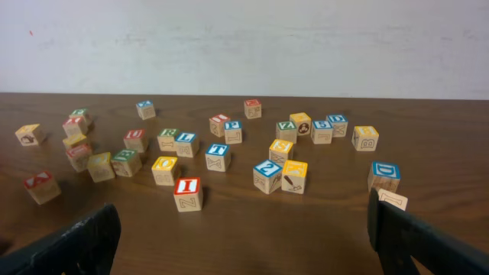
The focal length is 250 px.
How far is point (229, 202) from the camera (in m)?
0.323
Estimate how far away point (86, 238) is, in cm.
7.4
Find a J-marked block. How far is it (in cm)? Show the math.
Pixel: (267, 171)
Edges: (267, 160), (267, 193)
Span in the image = 193 − 160 = 33 px
Physical span ≈ 4.5 cm
Distance from the camera = focal length × physical span / span in the image = 250 × 4.5 / 33 = 34.1 cm
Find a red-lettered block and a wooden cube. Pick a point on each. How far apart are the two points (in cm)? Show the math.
Red-lettered block: pixel (134, 137), depth ≈ 41.6 cm
Wooden cube: pixel (189, 195), depth ≈ 29.7 cm
Offset across the image ≈ 13.6 cm
Depth offset = 41.6 − 29.7 = 11.9 cm
Distance = √(offset across the image² + depth offset²) = √(13.6² + 11.9²) = 18.1 cm
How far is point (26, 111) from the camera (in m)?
0.621
